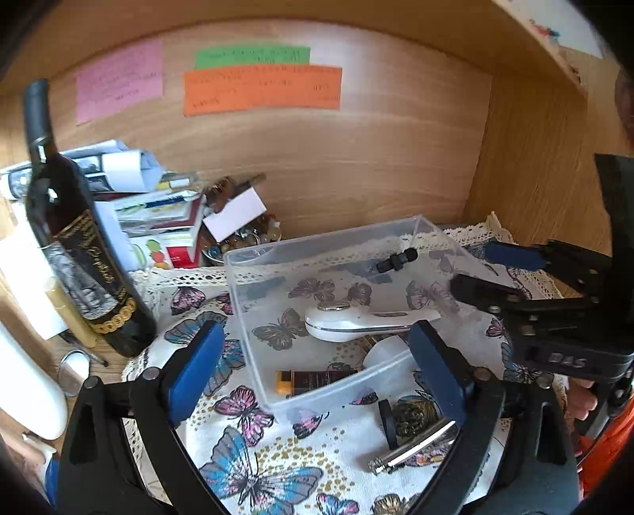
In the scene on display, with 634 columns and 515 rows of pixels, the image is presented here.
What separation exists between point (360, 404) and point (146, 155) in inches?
13.30

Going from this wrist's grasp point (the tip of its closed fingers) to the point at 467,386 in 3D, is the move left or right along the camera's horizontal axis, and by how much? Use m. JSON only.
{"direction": "right", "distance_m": 0.051}

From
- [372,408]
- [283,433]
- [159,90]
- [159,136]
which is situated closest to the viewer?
[283,433]

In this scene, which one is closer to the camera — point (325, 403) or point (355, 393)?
point (325, 403)

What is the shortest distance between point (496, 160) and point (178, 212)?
521 millimetres

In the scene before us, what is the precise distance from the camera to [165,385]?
0.064 m

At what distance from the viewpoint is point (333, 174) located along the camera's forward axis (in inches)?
13.93

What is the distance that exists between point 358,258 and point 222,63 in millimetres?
322

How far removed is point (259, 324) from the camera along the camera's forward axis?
24.8cm

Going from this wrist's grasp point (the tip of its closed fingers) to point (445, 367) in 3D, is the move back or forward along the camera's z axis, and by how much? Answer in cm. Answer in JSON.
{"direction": "back", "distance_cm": 5.6}

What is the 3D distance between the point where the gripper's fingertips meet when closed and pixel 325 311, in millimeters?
92

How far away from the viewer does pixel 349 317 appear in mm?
216

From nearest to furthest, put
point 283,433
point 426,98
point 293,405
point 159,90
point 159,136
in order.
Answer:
point 293,405 → point 283,433 → point 159,90 → point 159,136 → point 426,98

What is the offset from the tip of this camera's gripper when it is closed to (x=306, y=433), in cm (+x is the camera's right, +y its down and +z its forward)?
(-0.8, 10.9, 3.0)

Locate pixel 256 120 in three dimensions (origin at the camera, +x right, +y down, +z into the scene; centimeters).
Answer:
(-7.8, -17.7, 27.5)

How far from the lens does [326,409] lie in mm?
177

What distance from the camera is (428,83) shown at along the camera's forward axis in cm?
28.6

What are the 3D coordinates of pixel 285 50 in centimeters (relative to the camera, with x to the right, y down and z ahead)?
(-4.0, -25.7, 22.2)

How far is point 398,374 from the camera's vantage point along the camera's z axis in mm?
206

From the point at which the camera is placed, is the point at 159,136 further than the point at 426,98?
No

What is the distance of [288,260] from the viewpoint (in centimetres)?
29.5

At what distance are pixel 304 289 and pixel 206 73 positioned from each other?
11.93 inches

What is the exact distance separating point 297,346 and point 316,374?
4.1cm

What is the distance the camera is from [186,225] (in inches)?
8.76

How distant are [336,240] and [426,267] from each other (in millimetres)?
139

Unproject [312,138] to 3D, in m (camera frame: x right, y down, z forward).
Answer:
(-0.006, -0.164, 0.312)

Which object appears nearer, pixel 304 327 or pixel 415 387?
pixel 415 387
